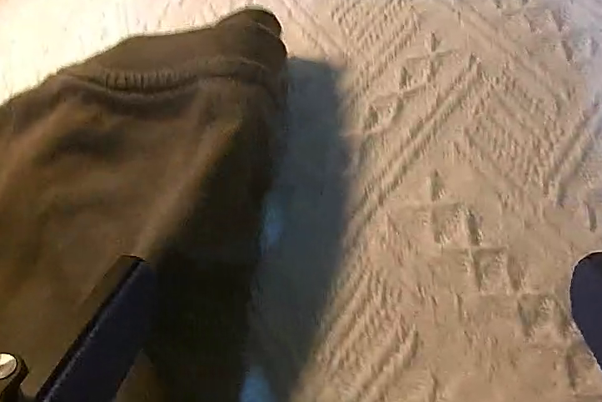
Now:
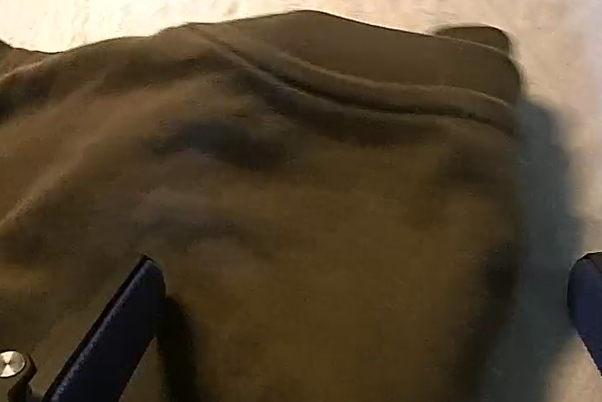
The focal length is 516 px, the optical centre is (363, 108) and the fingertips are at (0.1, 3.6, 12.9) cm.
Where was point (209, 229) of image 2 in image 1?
[84, 205]
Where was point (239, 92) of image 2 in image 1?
[88, 106]
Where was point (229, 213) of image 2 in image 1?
[95, 192]
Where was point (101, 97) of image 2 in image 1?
[14, 138]
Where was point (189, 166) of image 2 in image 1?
[66, 167]
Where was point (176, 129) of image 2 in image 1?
[54, 144]
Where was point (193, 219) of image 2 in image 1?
[74, 202]
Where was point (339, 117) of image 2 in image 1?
[147, 103]
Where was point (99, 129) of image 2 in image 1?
[12, 161]
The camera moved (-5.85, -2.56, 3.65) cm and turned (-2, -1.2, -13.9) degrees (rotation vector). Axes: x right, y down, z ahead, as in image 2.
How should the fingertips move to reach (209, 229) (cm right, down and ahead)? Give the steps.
Same point in image 1: (84, 205)
Lens distortion: too large to triangulate
Estimated depth: about 11.8 cm
Right of the camera: about -3.7 cm
Down from the camera: about 2.9 cm
From the fingertips = (right, down, depth) - fingertips = (-3.7, 2.9, 11.8) - (0.1, 3.6, 12.9) = (-3.8, -0.7, -1.1) cm
Would the fingertips close on that exact spot? maybe
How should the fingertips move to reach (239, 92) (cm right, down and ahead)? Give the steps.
Same point in image 1: (88, 106)
Lens distortion: too large to triangulate
Estimated depth: about 13.1 cm
Right of the camera = (x - centre x) * depth / focal length = (239 - 363) * 13.1 / 516 = -3.1 cm
Down from the camera = (y - centre y) * depth / focal length = (92 - 108) * 13.1 / 516 = -0.4 cm
From the fingertips = (right, down, depth) - fingertips = (-3.1, -0.4, 13.1) - (0.1, 3.6, 12.9) = (-3.2, -4.0, 0.2) cm
Would the fingertips close on that exact spot? no
